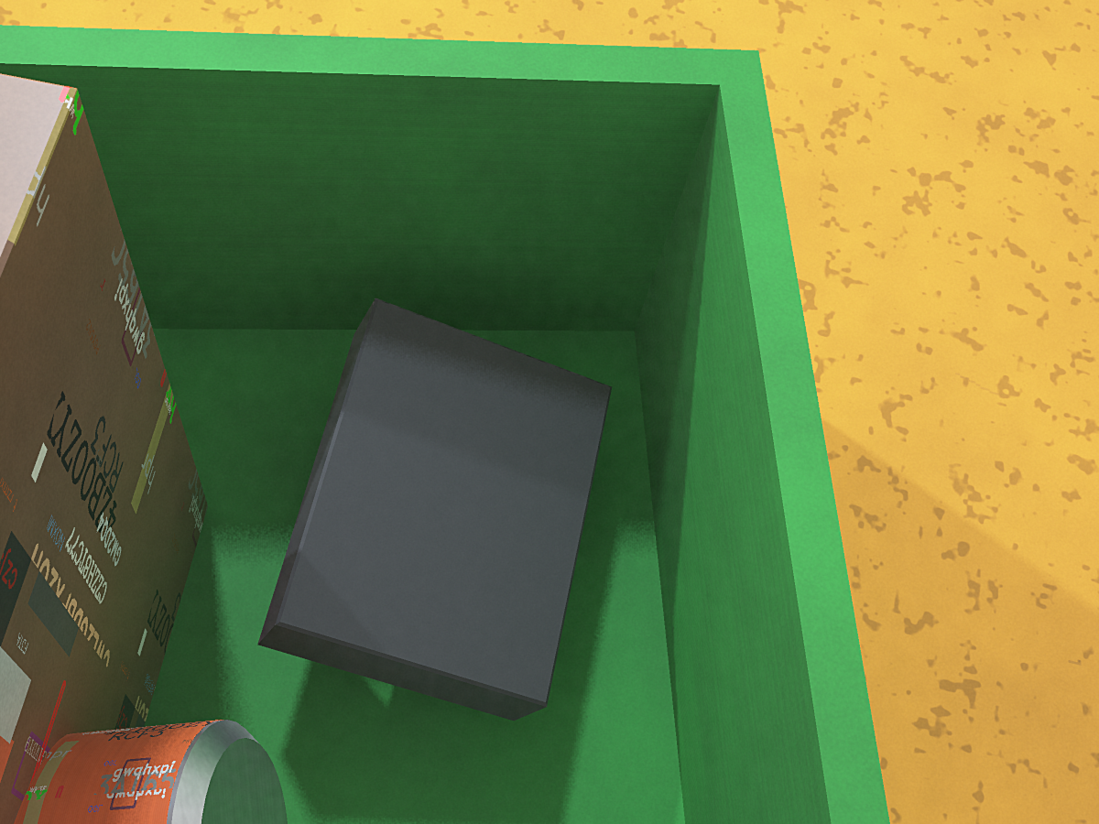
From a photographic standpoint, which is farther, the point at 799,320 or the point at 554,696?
the point at 554,696

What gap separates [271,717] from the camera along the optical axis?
0.345 meters

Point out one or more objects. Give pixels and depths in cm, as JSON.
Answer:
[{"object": "box", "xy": [441, 516], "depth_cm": 32.5}]

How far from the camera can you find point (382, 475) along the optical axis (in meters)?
0.323

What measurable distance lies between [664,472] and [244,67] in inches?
6.23

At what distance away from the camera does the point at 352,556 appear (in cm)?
31.3

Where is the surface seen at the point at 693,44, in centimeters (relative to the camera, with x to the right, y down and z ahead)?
(5.2, -13.4, 47.2)

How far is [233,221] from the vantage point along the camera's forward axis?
34.5cm

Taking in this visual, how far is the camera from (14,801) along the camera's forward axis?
0.245 meters

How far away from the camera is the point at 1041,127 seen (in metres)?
0.474

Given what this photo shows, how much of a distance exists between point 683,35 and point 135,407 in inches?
10.86

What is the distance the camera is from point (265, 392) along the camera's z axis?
38.7 cm

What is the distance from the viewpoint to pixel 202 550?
1.193 ft

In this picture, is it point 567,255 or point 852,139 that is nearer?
point 567,255

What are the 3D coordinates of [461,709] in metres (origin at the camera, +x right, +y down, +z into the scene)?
(-0.024, 0.081, 0.352)

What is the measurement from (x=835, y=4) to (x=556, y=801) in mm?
314

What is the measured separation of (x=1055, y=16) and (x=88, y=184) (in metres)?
0.405
